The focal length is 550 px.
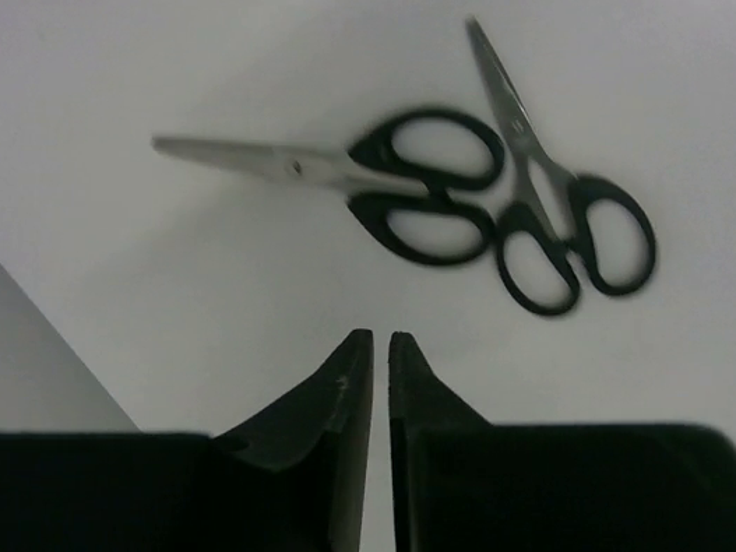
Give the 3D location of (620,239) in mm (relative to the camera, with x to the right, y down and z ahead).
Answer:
(95, -14, 199)

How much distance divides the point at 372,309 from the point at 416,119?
91 millimetres

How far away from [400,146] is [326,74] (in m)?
0.039

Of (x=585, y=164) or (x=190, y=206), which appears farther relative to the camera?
(x=190, y=206)

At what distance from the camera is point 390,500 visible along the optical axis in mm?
312

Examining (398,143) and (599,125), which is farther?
(398,143)

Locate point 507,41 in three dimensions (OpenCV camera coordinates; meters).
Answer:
(0.048, -0.080, 0.183)

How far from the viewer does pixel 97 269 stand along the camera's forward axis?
30.6 cm

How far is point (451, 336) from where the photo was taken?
9.67 inches

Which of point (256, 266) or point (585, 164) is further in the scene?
point (256, 266)

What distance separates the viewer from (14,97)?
27.0 cm

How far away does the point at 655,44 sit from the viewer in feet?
0.551

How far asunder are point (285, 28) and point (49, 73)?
4.87 inches

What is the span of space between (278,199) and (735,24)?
0.587ft

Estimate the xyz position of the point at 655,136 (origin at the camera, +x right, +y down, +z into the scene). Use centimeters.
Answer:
(9.8, -4.8, 18.0)

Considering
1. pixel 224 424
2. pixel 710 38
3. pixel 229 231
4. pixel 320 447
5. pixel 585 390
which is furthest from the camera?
pixel 224 424

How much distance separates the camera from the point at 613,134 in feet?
0.605

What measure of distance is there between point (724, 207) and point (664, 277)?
3.3cm

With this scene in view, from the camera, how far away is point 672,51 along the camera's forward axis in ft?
0.549

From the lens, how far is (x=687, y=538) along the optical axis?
0.096 ft

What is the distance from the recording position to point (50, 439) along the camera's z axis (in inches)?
1.42

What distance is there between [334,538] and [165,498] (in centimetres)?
6.4

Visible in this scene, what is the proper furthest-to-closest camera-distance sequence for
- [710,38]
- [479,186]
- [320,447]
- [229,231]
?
[229,231]
[479,186]
[710,38]
[320,447]
